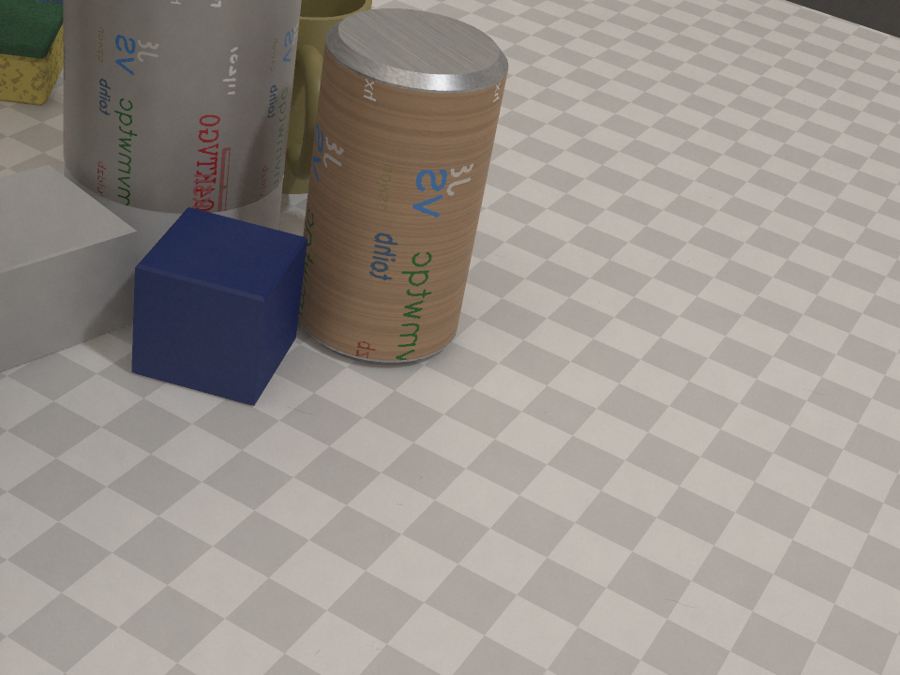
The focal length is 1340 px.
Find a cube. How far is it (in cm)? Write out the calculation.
Pixel: (217, 305)
Edges: (193, 389), (237, 219)
Apparent size = √((237 - 193)² + (389 - 219)²) = 176 px
Physical size ≈ 6.5 cm
Depth = focal length · physical size / apparent size = 1340 · 6.5 / 176 = 49.5 cm
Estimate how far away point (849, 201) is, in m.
0.711
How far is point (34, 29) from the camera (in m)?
0.651
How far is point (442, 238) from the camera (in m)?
0.491
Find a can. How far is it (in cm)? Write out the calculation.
Pixel: (397, 181)
Edges: (359, 360), (424, 11)
Apparent size = √((424 - 359)² + (360 - 11)²) = 355 px
Physical size ≈ 13.3 cm
Depth = focal length · physical size / apparent size = 1340 · 13.3 / 355 = 50.2 cm
